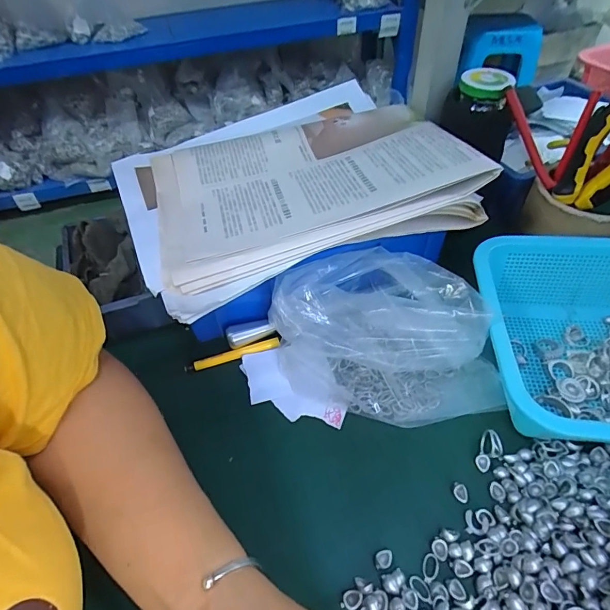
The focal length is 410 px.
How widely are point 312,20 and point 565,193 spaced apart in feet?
5.470

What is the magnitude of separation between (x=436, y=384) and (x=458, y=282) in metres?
0.092

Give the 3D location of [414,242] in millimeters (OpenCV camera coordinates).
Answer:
(106, -61, 399)

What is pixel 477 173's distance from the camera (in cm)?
32.8

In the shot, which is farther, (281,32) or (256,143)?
(281,32)

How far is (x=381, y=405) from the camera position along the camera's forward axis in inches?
13.89

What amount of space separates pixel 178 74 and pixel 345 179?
6.208 feet

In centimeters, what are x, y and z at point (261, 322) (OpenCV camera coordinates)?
(-4.2, 1.7, 39.6)

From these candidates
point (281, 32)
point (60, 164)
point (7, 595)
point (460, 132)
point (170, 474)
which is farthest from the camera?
point (60, 164)

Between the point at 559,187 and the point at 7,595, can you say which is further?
the point at 559,187

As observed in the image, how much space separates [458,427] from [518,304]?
0.150 m

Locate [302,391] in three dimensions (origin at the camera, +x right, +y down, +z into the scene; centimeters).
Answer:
(-0.2, 7.6, 36.2)

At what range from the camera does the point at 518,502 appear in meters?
0.296

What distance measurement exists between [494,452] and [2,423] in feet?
1.061

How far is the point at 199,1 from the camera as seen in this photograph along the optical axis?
2047mm

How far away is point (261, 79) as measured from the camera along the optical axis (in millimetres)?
1872

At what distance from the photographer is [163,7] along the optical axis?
7.414ft

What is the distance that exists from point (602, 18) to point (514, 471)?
2.402 metres

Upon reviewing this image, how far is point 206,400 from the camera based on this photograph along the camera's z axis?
0.365 metres

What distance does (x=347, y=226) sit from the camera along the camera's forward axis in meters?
0.328

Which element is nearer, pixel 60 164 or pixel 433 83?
pixel 433 83

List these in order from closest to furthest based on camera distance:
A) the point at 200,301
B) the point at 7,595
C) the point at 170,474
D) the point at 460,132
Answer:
the point at 7,595, the point at 170,474, the point at 200,301, the point at 460,132

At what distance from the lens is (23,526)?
188 millimetres
